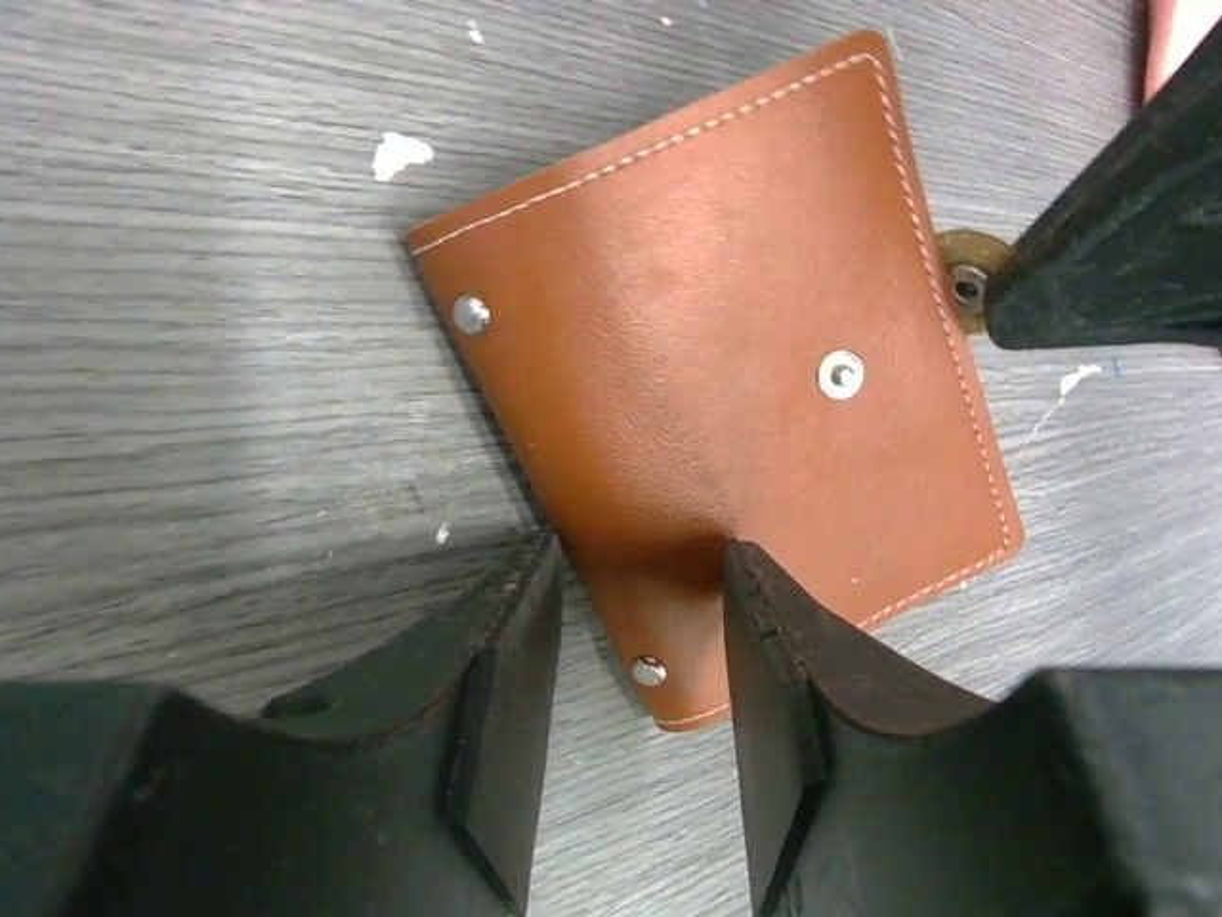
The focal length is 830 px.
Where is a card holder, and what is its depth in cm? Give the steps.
Position in the image: (722, 402)
Endpoints: (533, 489), (953, 301)
Apparent size = sqrt((953 - 533)**2 + (489 - 301)**2) = 460 px
Actual size ~ 8.1 cm
Depth = focal length * actual size / apparent size = 830 * 8.1 / 460 = 14.6 cm
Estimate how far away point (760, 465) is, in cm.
14.5
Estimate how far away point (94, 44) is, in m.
0.11
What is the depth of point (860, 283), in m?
0.14
